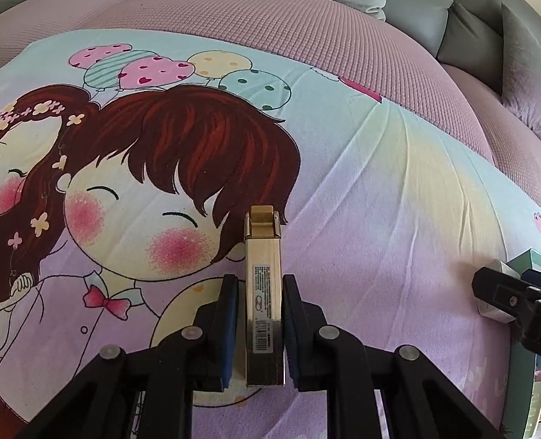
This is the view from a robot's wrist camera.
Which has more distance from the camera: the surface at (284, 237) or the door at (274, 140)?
not found
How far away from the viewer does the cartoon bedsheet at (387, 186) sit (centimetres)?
17.1 centimeters
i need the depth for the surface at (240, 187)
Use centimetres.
14.3 centimeters
